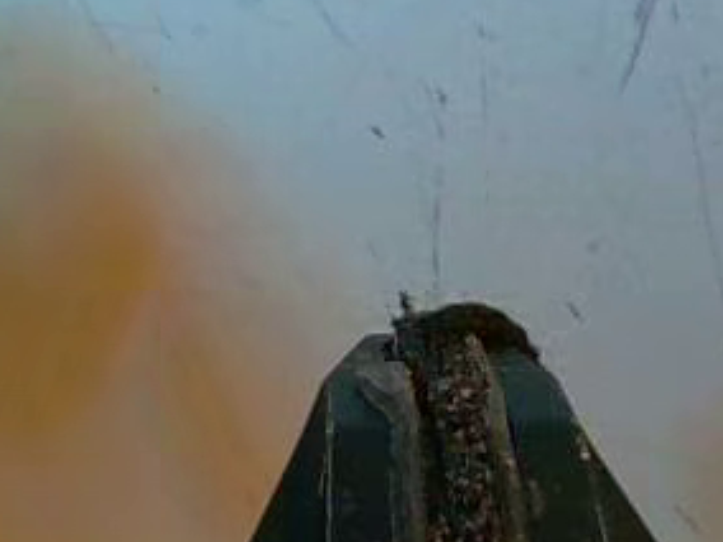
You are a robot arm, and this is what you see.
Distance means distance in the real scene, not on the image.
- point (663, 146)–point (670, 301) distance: 22 mm
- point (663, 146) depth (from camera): 141 mm
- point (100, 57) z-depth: 182 mm
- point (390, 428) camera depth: 86 mm
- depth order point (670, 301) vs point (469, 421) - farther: Point (670, 301)
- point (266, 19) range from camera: 163 mm
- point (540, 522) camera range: 78 mm
